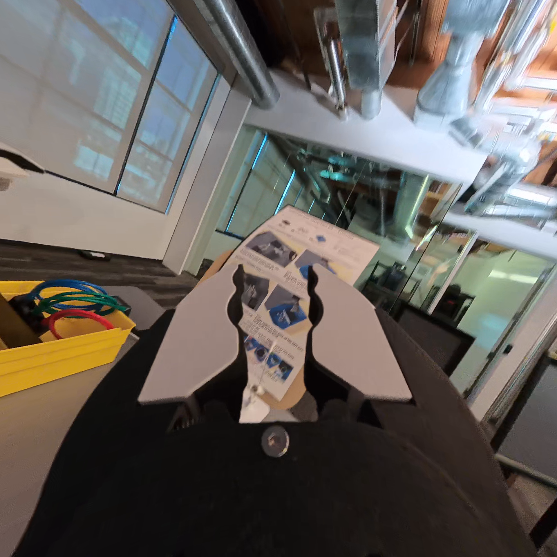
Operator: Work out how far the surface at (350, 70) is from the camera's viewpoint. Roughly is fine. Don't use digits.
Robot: two hundred twelve centimetres
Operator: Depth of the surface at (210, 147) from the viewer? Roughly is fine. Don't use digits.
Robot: three hundred forty-one centimetres
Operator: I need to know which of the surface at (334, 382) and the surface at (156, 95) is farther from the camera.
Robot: the surface at (156, 95)
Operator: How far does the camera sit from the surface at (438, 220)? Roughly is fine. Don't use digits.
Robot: three hundred forty-one centimetres
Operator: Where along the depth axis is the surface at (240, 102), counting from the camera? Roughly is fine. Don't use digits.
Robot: three hundred twenty-four centimetres
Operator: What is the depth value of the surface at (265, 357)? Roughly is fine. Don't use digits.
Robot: forty-seven centimetres
